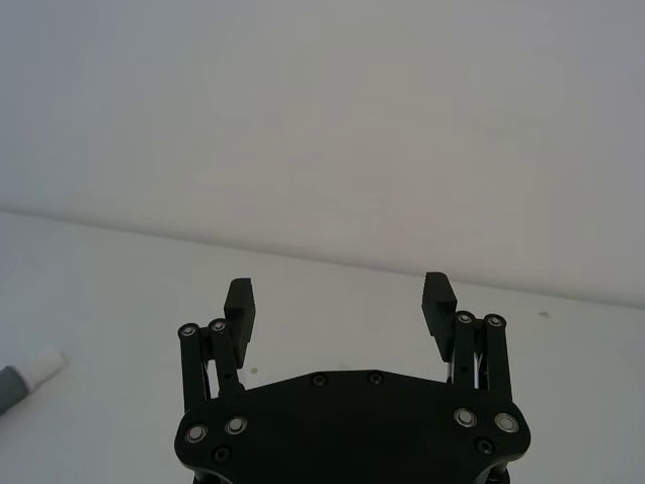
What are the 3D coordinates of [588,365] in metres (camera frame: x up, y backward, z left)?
(-0.103, -0.328, -0.222)

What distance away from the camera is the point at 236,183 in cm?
46.4

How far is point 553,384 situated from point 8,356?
448 mm

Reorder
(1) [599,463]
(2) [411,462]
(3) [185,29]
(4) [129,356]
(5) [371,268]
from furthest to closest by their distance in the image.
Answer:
1. (5) [371,268]
2. (3) [185,29]
3. (4) [129,356]
4. (1) [599,463]
5. (2) [411,462]

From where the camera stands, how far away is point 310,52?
36.9 cm

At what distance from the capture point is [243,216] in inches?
19.10

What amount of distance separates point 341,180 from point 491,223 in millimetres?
162

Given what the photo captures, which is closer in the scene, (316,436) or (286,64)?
(316,436)

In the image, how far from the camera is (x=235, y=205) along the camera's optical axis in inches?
18.90

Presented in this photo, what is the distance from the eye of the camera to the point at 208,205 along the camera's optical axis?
492mm

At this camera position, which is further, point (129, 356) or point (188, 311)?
point (188, 311)

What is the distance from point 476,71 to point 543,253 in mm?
199

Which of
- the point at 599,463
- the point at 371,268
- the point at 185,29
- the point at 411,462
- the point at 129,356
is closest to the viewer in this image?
the point at 411,462

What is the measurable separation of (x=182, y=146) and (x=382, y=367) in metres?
0.33

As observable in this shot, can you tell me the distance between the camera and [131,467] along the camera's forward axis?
0.25m

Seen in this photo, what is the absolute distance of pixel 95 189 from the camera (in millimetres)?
532

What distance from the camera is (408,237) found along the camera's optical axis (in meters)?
0.44

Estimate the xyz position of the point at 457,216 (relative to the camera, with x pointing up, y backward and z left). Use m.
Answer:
(0.027, -0.416, -0.141)

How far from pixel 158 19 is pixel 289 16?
0.14 meters

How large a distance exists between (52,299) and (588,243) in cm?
54.6

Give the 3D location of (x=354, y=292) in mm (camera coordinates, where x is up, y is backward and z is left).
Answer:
(-53, -420, -34)

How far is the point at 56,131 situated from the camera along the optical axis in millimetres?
500

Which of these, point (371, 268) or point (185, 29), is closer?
point (185, 29)
